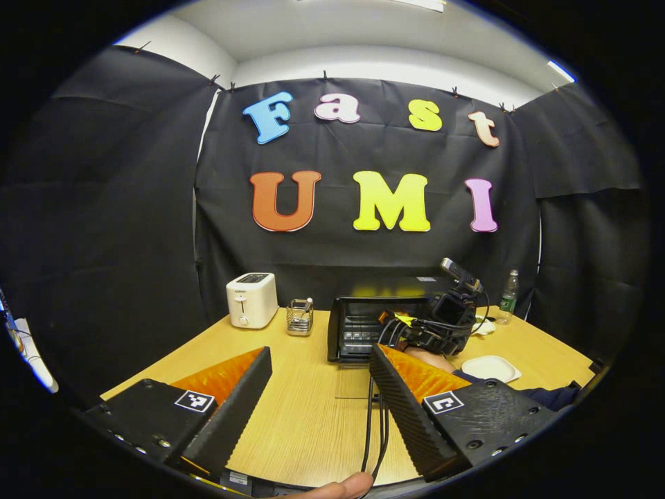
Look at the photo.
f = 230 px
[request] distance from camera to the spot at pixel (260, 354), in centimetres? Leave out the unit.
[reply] 12.3
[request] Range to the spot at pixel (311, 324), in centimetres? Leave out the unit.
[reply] 58.0
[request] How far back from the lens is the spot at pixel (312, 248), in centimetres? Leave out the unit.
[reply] 84.2
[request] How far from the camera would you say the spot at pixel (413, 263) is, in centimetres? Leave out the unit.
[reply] 83.3
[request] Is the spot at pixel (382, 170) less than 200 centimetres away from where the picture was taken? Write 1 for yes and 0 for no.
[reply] 1
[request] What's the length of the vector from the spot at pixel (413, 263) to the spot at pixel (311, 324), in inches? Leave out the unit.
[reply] 19.1
